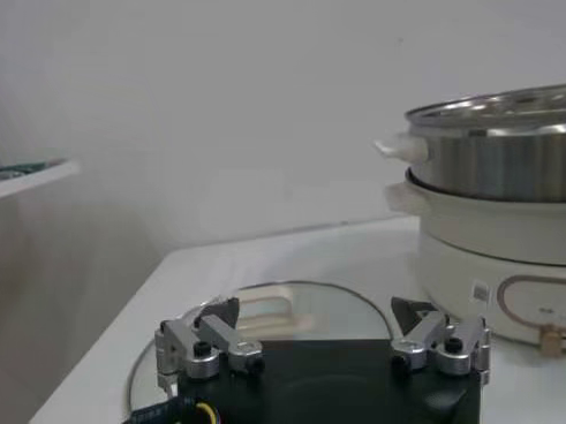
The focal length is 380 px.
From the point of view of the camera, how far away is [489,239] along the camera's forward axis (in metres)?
0.333

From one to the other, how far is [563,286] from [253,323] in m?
0.287

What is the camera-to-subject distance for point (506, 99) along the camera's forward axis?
499mm

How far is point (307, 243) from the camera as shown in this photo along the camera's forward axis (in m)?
0.695

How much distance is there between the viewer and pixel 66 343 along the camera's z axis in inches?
34.06

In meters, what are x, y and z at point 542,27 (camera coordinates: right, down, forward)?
(0.446, -0.318, 0.632)

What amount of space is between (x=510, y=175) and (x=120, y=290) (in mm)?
772

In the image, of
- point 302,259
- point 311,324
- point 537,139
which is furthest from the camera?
point 302,259

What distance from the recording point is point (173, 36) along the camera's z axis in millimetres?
670

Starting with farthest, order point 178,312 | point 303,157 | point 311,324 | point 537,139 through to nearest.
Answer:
1. point 303,157
2. point 178,312
3. point 311,324
4. point 537,139

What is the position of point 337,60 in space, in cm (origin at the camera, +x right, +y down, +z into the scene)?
(9.6, -26.6, 66.5)

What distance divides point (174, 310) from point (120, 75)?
17.30 inches

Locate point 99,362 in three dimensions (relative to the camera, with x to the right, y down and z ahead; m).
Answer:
(-0.214, 0.176, 0.446)

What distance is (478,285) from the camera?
35.4 centimetres

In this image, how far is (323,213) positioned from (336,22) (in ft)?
1.129

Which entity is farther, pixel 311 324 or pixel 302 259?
pixel 302 259

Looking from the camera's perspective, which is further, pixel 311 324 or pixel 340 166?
pixel 340 166

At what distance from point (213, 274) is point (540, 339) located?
456 millimetres

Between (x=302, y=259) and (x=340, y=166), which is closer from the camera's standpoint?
(x=302, y=259)

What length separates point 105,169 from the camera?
0.746 m

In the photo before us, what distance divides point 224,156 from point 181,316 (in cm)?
32.4

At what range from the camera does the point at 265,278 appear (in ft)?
1.922

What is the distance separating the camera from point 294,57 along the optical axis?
0.668 meters
